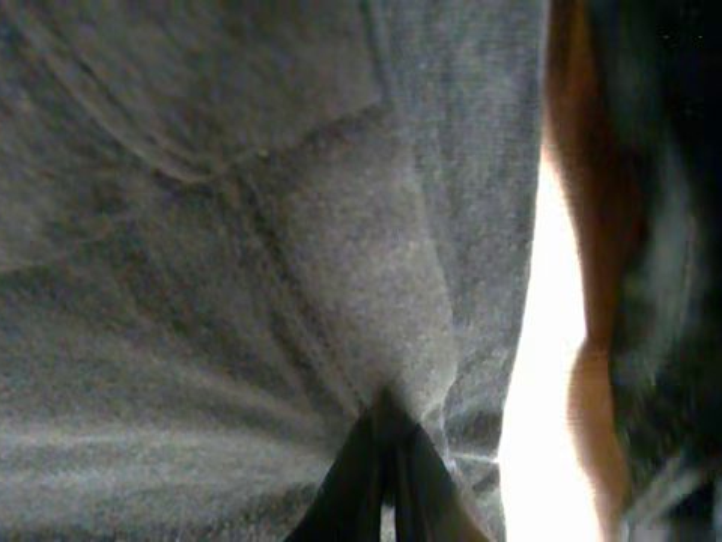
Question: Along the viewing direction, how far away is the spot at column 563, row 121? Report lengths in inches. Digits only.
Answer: 2.5

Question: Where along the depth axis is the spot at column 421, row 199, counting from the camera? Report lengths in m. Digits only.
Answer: 0.073

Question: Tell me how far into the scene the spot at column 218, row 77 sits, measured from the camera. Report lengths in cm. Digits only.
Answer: 6.3

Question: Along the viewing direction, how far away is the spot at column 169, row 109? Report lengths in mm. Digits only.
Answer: 65

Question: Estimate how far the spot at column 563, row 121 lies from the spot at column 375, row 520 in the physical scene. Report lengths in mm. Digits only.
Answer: 58

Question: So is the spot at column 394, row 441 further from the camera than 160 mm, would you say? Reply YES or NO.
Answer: NO

